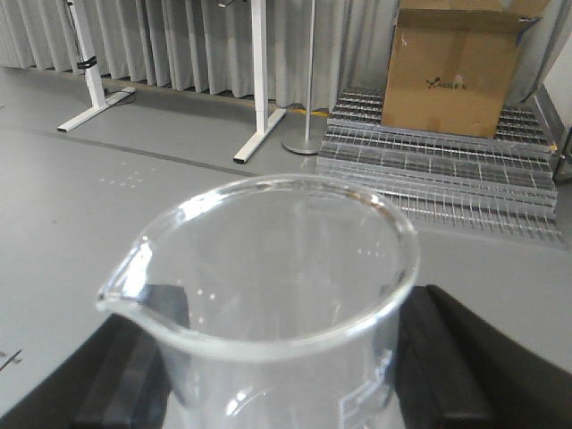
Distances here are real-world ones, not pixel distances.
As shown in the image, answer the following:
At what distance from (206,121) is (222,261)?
8.073 feet

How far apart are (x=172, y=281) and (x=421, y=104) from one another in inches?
77.33

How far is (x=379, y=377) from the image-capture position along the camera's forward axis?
0.377 ft

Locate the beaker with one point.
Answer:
(278, 295)

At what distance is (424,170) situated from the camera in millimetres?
1901

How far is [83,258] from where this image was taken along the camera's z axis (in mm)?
1598

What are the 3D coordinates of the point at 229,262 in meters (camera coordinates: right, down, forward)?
(-0.026, 0.029, 0.206)

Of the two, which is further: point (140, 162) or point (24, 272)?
point (140, 162)

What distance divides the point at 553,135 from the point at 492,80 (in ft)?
2.664

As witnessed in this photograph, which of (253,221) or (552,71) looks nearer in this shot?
(253,221)

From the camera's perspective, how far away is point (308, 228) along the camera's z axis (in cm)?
18.9

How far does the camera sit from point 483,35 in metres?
1.752

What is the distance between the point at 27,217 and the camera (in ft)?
5.889

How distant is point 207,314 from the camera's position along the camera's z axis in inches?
8.30

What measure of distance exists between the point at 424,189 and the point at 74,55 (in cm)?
258.0

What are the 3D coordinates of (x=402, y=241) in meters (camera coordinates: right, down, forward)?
(0.038, 0.014, 0.143)

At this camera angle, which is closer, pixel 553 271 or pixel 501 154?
pixel 553 271

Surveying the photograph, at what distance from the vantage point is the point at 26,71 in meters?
3.266
